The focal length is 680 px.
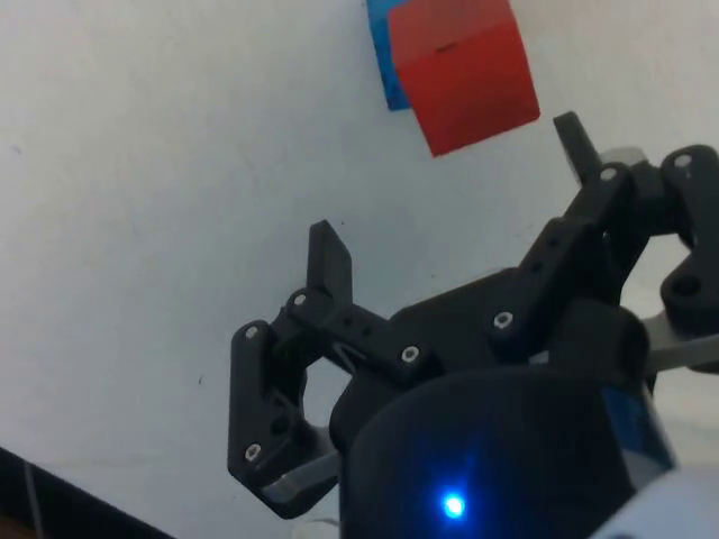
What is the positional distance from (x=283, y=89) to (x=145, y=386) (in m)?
0.317

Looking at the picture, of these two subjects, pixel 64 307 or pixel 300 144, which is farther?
pixel 64 307

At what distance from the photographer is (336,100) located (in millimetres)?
389

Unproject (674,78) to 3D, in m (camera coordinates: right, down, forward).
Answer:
(0.175, -0.114, 0.385)

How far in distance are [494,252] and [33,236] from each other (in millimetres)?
313

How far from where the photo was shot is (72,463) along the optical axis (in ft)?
2.209

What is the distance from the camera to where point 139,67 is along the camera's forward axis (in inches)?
14.62

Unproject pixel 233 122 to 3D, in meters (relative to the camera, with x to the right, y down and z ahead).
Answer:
(-0.075, -0.092, 0.398)

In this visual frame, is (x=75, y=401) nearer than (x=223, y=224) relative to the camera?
No

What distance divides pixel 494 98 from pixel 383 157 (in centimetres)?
15.3

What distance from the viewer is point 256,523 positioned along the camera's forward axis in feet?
2.571

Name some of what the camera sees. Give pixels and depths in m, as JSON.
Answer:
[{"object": "blue cube", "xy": [381, 51], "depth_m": 0.314}, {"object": "red cube", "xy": [463, 70], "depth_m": 0.262}]

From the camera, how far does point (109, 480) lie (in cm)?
70.1

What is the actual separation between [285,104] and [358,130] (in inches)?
1.78

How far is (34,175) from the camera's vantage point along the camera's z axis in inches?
16.63

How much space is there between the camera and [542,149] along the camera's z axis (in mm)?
418

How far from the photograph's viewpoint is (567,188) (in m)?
0.440

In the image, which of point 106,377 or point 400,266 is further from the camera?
point 106,377
